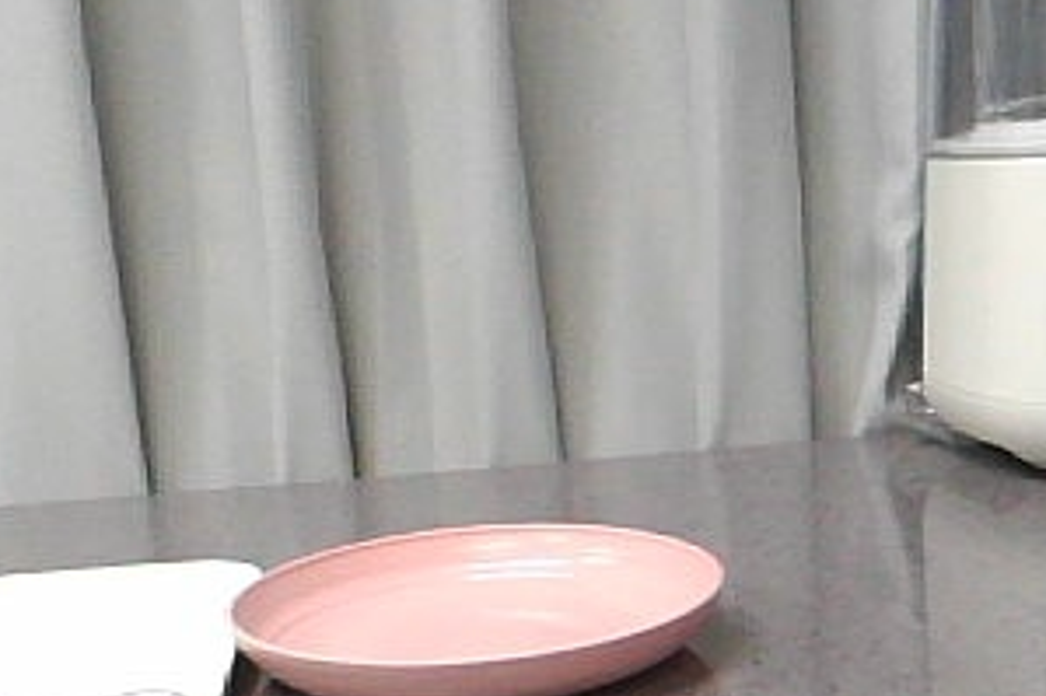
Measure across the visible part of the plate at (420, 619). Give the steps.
Physical size ≈ 19.3 cm
Edges: (232, 619), (708, 619)
Apparent size = 708 - 232 = 476 px
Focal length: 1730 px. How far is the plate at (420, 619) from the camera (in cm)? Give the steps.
Depth = focal length * physical size / apparent size = 1730 * 19.3 / 476 = 70.1 cm
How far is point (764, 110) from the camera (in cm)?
101.6
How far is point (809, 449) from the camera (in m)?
1.04
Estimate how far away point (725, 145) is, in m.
1.02
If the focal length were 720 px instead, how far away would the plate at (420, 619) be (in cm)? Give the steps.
Depth = focal length * physical size / apparent size = 720 * 19.3 / 476 = 29.2 cm
